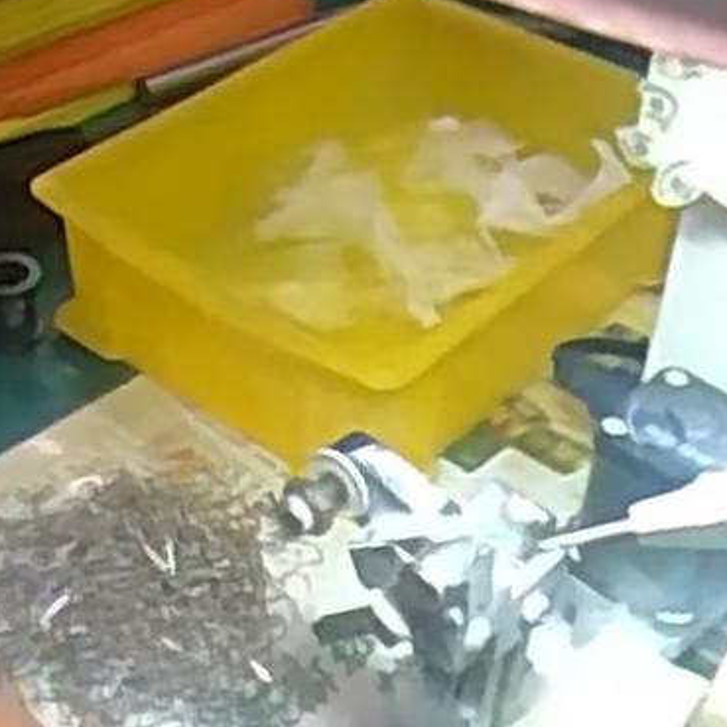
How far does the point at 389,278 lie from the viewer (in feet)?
2.062

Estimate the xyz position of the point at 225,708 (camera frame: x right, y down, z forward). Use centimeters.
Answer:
(-4.4, 10.9, 48.8)

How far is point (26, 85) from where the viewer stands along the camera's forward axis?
2.355ft

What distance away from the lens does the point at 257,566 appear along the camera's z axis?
52.8cm

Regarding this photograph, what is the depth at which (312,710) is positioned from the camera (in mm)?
491

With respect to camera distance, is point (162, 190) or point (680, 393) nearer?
point (680, 393)

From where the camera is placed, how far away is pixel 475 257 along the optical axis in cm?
64.9

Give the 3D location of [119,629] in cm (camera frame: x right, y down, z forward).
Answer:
(-8.0, 8.7, 50.1)

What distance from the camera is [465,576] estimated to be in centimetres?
35.8

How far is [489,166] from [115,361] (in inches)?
7.43

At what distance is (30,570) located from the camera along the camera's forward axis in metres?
0.518

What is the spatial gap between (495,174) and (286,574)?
0.753ft

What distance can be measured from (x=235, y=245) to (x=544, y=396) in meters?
0.144

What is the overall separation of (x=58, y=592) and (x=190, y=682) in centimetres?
5.6

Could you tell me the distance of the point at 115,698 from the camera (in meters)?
0.484

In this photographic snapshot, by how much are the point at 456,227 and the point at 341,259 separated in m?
0.049

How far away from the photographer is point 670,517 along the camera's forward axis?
0.341 meters

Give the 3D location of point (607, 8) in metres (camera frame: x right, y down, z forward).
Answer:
(0.034, -0.049, 0.216)

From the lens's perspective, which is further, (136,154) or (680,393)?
(136,154)

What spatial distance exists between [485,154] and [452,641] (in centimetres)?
34.8
